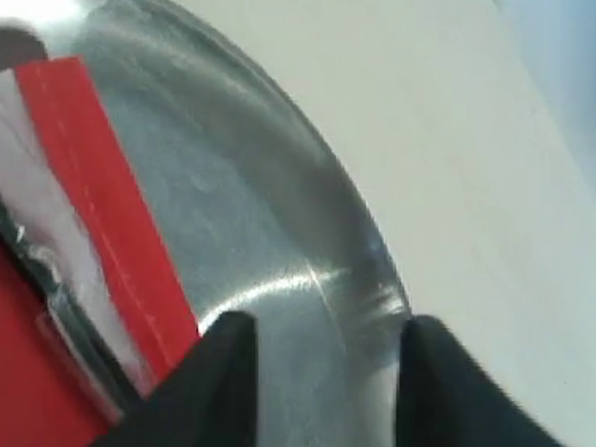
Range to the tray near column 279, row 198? 26.2 centimetres.
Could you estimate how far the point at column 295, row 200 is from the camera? 26.5 centimetres.
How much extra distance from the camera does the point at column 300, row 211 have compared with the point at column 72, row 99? 7.3 centimetres.
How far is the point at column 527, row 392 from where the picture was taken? 39.9 centimetres.
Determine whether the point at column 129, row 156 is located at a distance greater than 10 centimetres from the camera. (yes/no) Yes.
